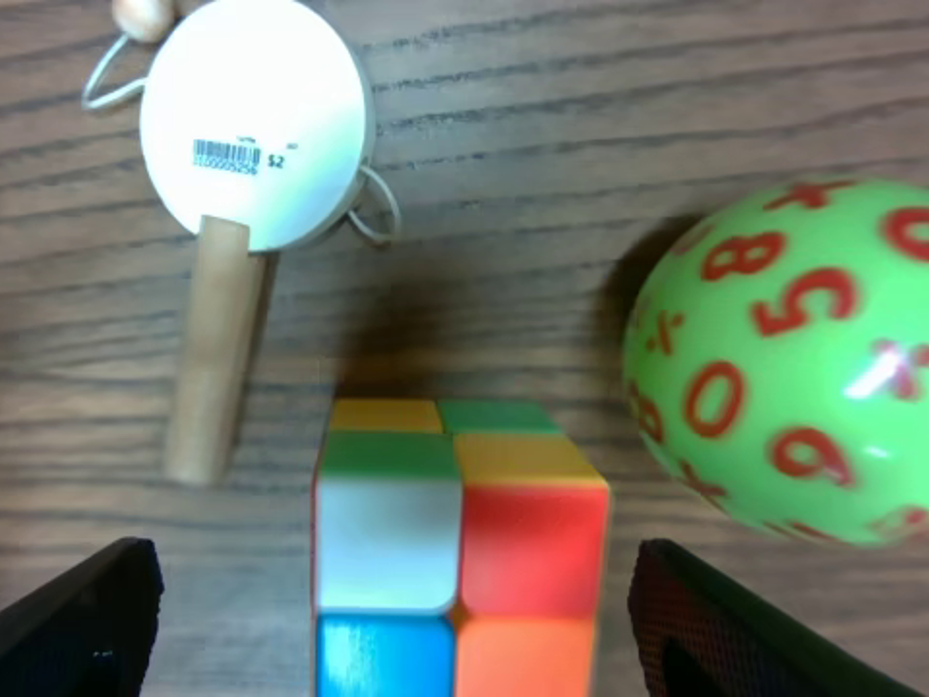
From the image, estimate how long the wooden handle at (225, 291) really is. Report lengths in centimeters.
5.8 centimeters

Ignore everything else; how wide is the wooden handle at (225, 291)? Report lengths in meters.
0.013 meters

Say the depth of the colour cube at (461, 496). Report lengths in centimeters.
9.9 centimeters

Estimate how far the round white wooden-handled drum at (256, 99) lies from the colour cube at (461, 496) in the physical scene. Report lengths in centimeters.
8.5 centimeters

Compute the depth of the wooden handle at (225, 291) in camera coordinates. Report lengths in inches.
5.2 inches

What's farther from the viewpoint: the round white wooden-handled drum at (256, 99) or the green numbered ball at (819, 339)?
the round white wooden-handled drum

